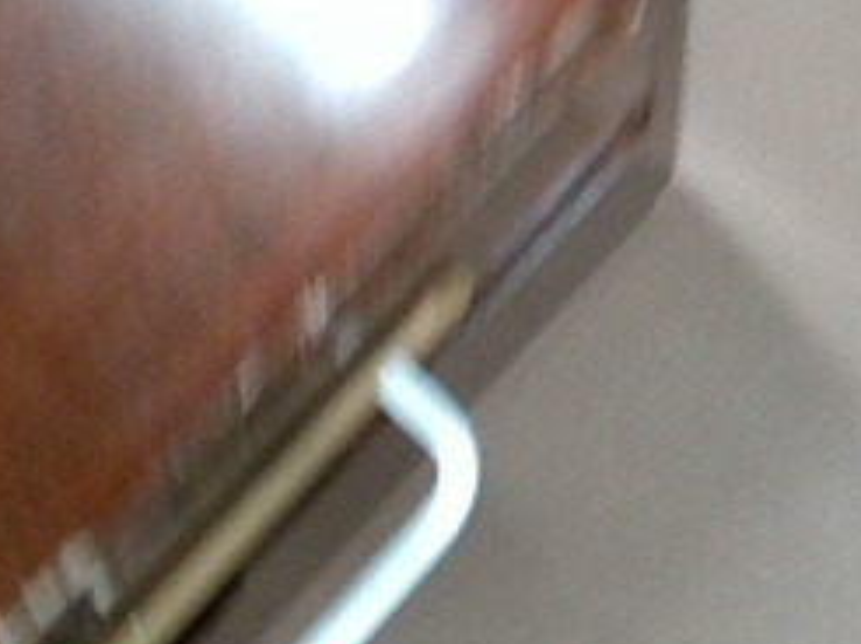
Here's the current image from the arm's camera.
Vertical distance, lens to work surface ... 41.7 centimeters
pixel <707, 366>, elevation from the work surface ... 0.0 centimeters
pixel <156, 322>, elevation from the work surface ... 21.0 centimeters
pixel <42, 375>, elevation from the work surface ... 21.0 centimeters
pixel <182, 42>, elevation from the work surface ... 21.0 centimeters
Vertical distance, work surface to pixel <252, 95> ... 21.0 centimeters
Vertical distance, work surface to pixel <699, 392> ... 0.0 centimeters
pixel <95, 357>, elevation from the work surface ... 21.0 centimeters
